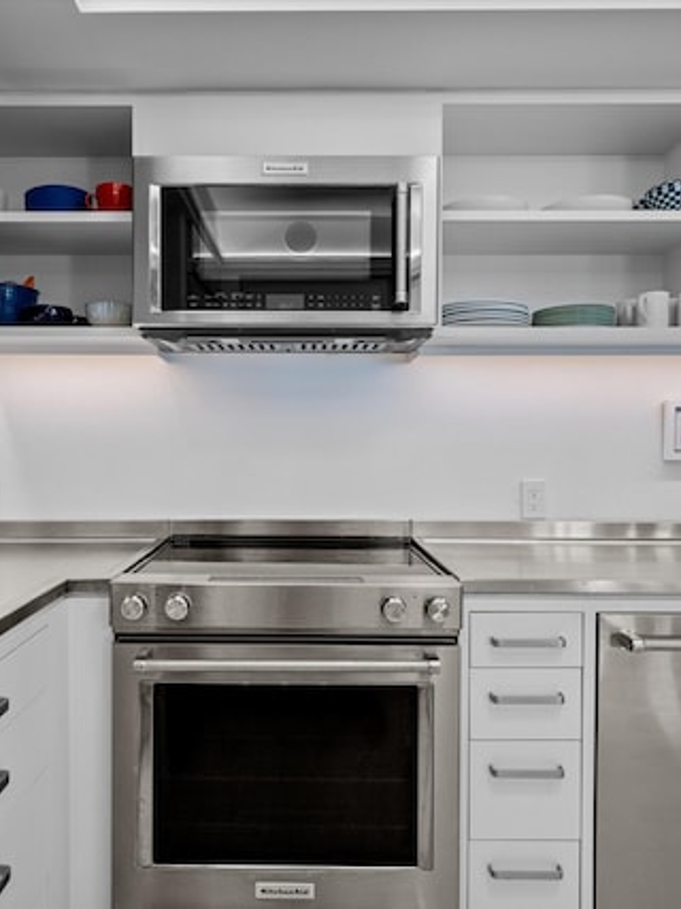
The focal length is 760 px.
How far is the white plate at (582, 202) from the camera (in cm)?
193.5
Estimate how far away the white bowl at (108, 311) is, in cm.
197.3
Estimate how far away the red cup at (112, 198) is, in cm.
195.0
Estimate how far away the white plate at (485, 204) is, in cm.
194.4
